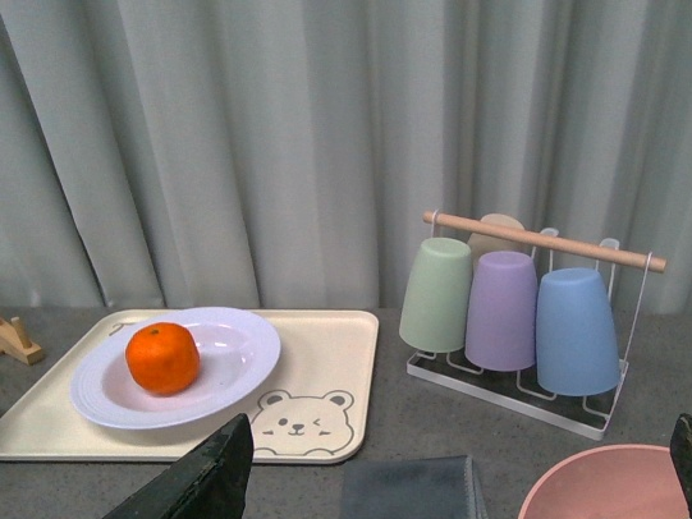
For alignment with the pink bowl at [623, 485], the direction of travel is right.
Moving straight along its axis, the tool tip reaches the level of the pink bowl after 18.7 cm.
The up/down offset of the pink bowl from the tool axis, in the tool frame, is 23.0 cm down.
